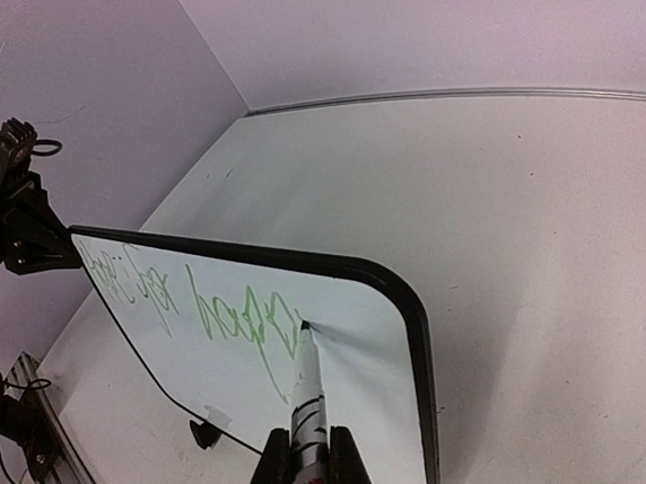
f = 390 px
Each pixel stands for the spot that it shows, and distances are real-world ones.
The vector from the point at (311, 269) to the point at (396, 86) has a length of 0.608 meters.
Of the white marker at pixel (306, 386) and the board at pixel (378, 425), nearest the camera position is the white marker.
Measured from the camera, the point at (396, 86) is 0.643 meters away.
The direct distance between the white marker at pixel (306, 386) and the board at pixel (378, 425) works out to 0.061 meters.
Measured point to point, the point at (169, 2) and the point at (541, 128) are 0.762 meters apart.
From the viewpoint of this photo, the point at (311, 269) is 0.123 meters away.
Between the point at (244, 407) and the point at (499, 27), the distance is 0.565 meters.
By my estimate, the point at (541, 128) is 0.428 meters from the camera.
